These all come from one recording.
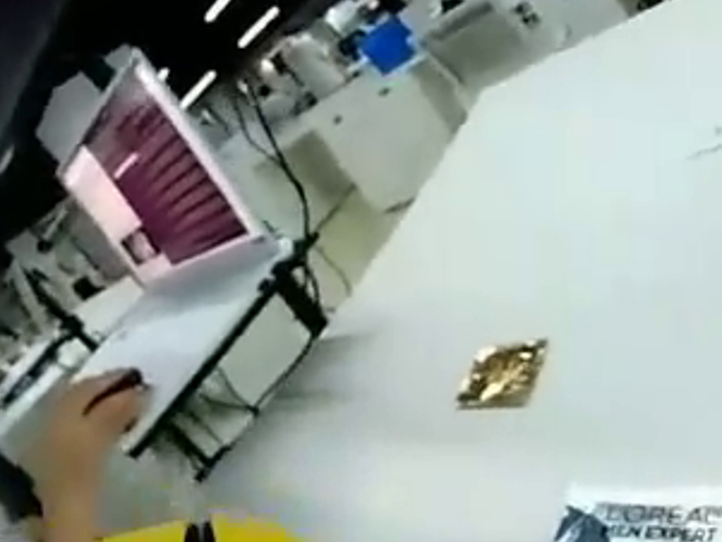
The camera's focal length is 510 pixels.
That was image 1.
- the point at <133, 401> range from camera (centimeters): 40.5
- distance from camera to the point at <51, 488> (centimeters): 32.8
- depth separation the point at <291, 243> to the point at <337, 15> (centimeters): 470.5
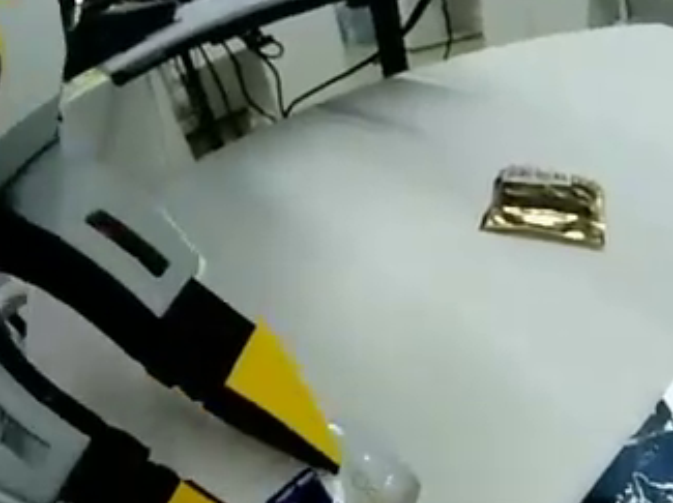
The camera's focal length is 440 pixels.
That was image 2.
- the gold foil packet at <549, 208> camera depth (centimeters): 21.4
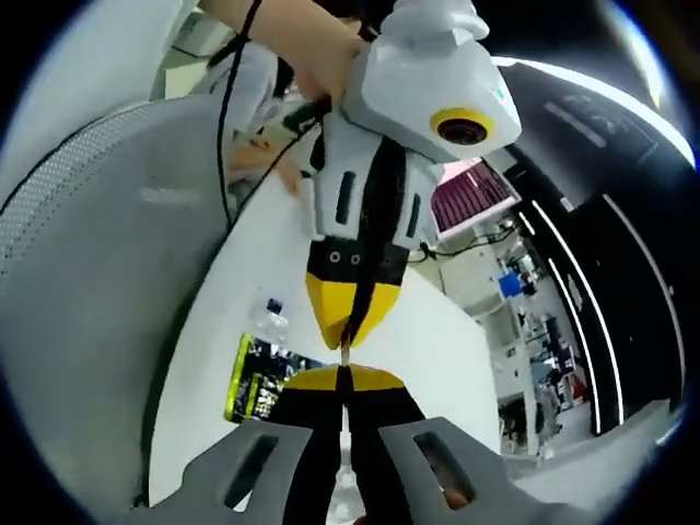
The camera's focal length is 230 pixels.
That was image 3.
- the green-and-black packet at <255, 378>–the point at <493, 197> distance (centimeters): 58.6
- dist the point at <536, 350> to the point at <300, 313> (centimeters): 540.7
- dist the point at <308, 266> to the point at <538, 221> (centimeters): 590.0
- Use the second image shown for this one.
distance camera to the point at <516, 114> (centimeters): 32.1
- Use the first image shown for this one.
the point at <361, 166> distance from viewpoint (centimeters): 299.1
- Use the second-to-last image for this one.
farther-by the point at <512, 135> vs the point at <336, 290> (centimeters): 9.2
